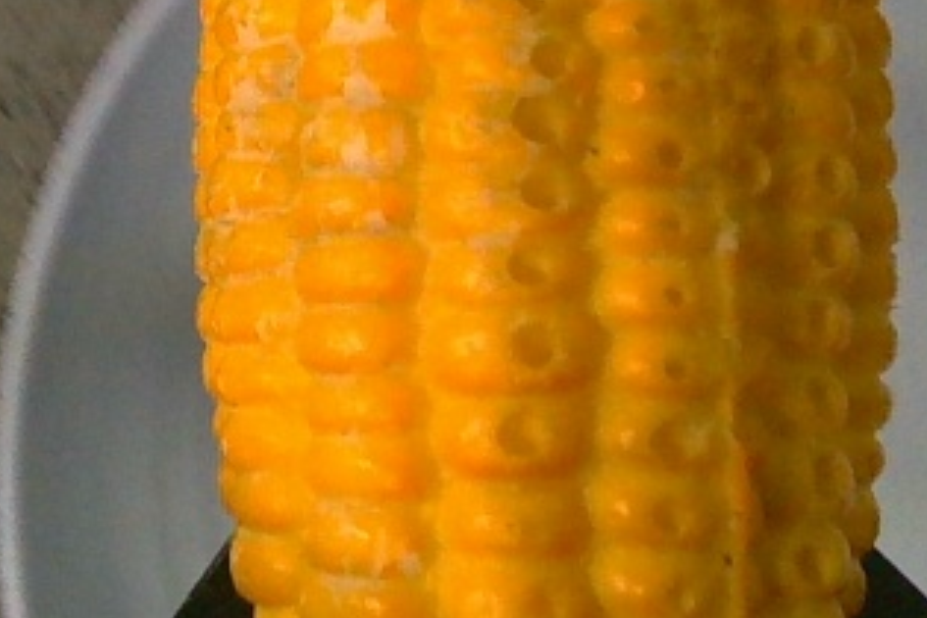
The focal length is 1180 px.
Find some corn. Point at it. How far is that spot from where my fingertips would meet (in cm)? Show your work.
Where the fingertips would meet: at (519, 450), depth ≈ 10.0 cm
Corn: at (548, 219), depth ≈ 6.4 cm
Forward = object depth − fingertip depth = 6.4 − 10.0 = -3.6 cm
Right of the fingertips ≈ -0.1 cm
Down from the fingertips ≈ -2.1 cm
Distance = √(forward² + right² + down²) = √((-3.6)² + (-0.1)² + (-2.1)²) = 4.2 cm
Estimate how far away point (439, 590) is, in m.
0.063
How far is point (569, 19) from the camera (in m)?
0.065
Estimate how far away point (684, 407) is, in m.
0.064
